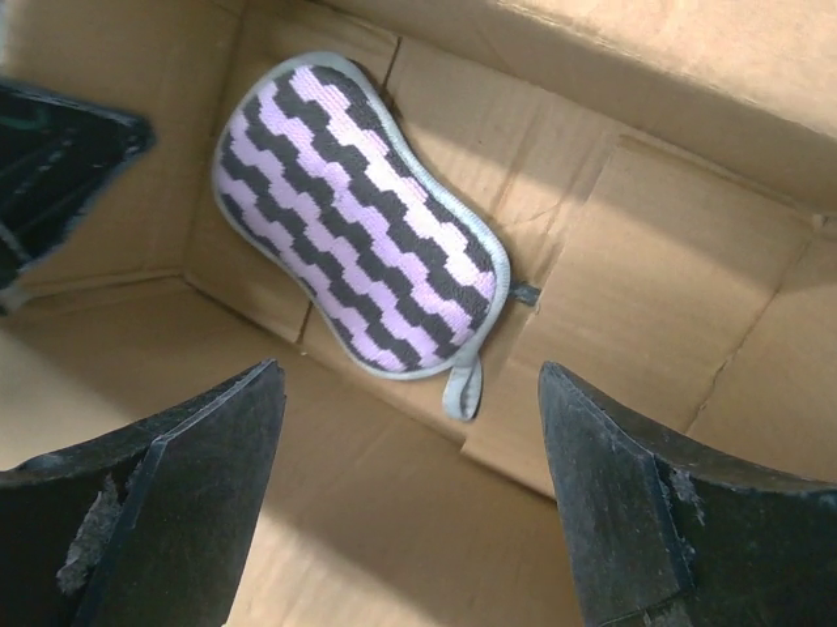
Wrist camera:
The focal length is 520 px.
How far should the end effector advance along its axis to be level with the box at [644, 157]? It's 90 mm.
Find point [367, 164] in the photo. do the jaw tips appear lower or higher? The jaw tips are lower in the photo.
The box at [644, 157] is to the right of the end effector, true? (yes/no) yes
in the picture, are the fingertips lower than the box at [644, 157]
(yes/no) Yes.
